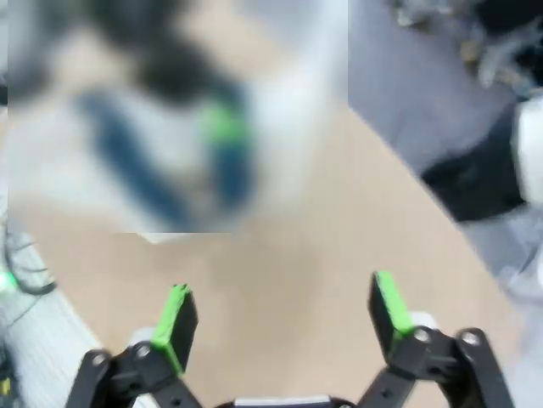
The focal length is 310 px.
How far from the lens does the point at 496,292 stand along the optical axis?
0.503m

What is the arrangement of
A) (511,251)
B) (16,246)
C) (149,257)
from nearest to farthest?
(149,257) → (16,246) → (511,251)

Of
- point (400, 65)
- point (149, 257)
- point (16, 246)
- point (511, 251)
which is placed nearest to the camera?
point (149, 257)

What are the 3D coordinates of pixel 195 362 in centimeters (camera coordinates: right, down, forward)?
(-12.5, 24.8, 45.0)

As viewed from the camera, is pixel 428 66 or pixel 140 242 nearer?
pixel 140 242

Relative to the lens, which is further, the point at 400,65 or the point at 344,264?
the point at 400,65

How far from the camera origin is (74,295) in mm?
446

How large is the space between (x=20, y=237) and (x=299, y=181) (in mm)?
698

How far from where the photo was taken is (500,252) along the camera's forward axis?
1.338 m

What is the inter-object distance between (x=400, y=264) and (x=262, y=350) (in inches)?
10.85

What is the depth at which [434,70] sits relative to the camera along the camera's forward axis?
164.0cm

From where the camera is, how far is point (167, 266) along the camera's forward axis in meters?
0.475

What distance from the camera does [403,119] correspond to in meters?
1.538

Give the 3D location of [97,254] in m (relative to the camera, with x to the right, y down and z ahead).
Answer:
(-0.298, 0.076, 0.465)

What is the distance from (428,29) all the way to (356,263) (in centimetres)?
207.5

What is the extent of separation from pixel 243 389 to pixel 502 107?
232.0 centimetres

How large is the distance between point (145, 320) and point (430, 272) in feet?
1.647

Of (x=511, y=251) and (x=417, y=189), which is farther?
(x=511, y=251)

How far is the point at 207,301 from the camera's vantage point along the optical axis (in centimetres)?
47.0

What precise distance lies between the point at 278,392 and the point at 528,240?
1.743 m

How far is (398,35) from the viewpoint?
1673 millimetres

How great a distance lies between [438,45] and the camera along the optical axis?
1.693m

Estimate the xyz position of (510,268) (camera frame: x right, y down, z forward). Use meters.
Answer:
(1.318, 0.320, 1.321)
